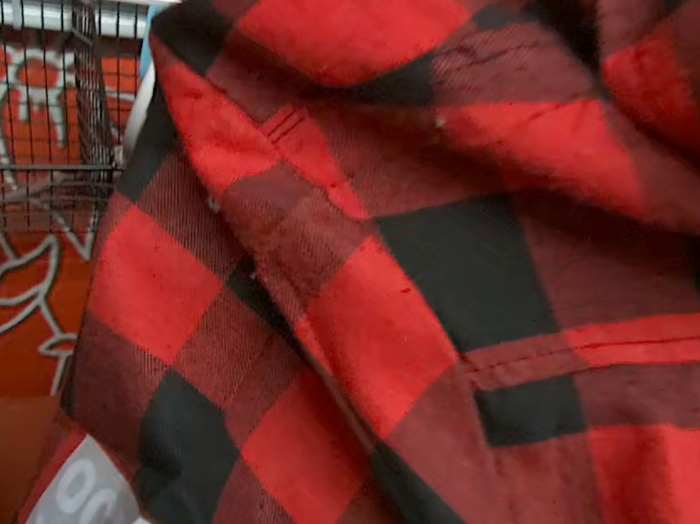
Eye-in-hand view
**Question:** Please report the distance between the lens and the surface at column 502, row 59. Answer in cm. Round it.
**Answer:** I'd estimate 15 cm.

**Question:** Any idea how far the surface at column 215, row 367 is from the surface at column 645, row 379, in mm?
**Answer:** About 110 mm, straight-line.

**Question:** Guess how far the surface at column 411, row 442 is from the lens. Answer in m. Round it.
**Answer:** I'd say 0.15 m.

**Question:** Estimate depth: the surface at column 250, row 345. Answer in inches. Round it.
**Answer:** About 7 in from the camera.

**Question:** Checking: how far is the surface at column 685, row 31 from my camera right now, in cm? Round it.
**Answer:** Its depth is about 15 cm.

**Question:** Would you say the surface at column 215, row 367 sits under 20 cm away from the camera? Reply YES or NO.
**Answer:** YES

